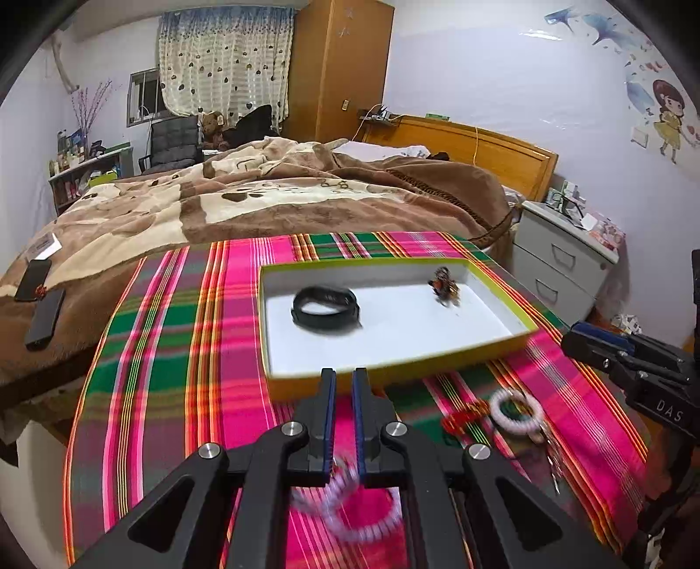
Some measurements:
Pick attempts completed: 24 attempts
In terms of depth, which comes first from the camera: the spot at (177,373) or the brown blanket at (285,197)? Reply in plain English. I'd say the spot at (177,373).
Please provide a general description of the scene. The photo shows a bedroom viewed from behind a dark two-jawed gripper. In the foreground, a brightly striped cloth holds an open box and several small accessories. Behind it are a bed with a patterned blanket, a bedside cabinet, a tall wardrobe and a curtained window.
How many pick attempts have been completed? 24 attempts
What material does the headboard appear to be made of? The headboard appears to be made of wood.
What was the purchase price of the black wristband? The photo cannot show that.
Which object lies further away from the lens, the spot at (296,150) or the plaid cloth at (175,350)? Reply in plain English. The more distant is the spot at (296,150).
